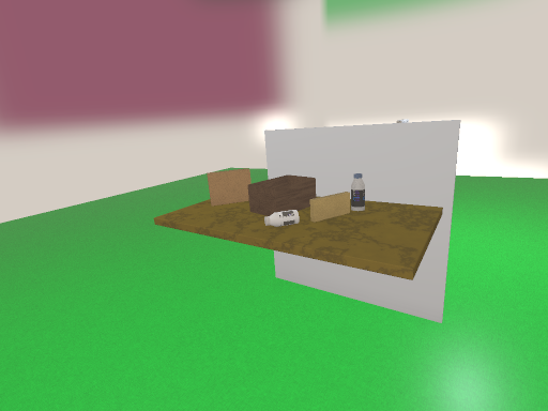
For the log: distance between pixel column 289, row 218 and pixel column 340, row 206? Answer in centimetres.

21 cm

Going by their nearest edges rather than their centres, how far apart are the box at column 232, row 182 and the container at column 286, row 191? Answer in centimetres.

13 cm

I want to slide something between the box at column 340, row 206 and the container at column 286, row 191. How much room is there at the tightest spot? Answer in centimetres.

12 cm

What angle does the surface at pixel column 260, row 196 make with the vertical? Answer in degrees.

0 deg

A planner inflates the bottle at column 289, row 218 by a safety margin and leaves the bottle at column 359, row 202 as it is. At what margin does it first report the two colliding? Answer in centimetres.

24 cm

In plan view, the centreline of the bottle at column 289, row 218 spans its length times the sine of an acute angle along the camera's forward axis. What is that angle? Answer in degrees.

15 deg

